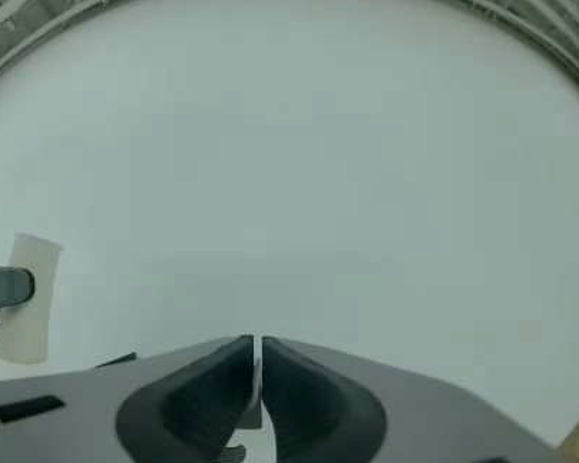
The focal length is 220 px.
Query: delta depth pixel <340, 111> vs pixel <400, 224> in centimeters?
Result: 5.0
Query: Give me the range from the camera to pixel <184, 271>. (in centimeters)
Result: 26.2
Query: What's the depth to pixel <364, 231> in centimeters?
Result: 29.7
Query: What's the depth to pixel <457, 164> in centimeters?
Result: 34.9
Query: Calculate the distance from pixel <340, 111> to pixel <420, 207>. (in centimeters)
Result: 21.1
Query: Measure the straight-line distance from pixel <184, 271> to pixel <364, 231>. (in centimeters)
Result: 25.0
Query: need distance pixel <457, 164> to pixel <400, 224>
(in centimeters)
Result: 19.6
